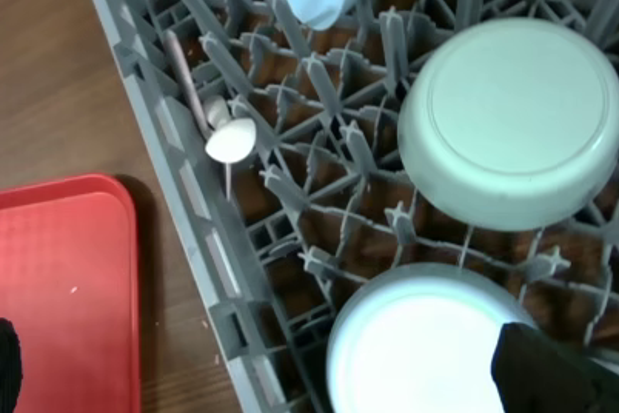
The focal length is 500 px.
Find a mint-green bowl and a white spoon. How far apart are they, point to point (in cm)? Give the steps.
Mint-green bowl: at (516, 117), depth ≈ 24.8 cm
White spoon: at (227, 137), depth ≈ 28.7 cm
Offset in the image plane ≈ 14.7 cm
Depth offset = 28.7 − 24.8 = 3.9 cm
Total distance = √(offset in the image plane² + depth offset²) = √(14.7² + 3.9²) = 15.2 cm
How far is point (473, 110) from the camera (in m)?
0.256
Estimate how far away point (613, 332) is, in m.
0.282
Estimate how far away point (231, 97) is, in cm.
40.5
